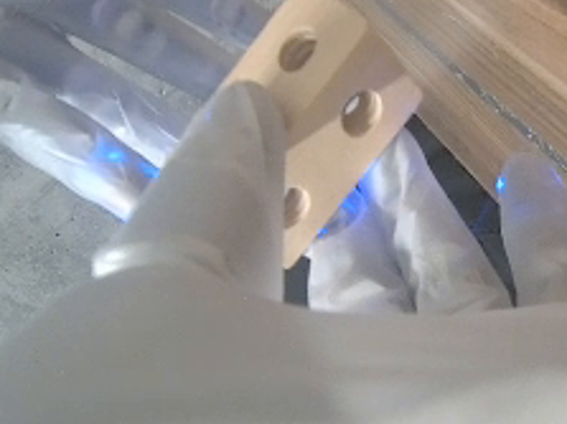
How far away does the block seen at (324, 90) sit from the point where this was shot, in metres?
0.141
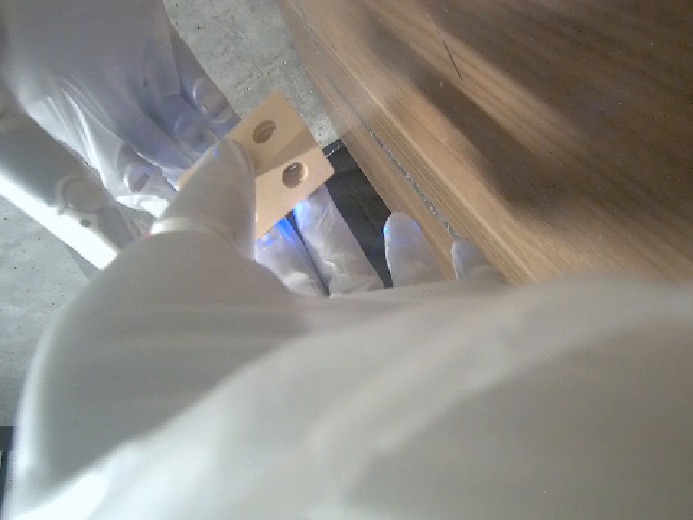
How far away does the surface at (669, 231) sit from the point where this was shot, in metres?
0.109
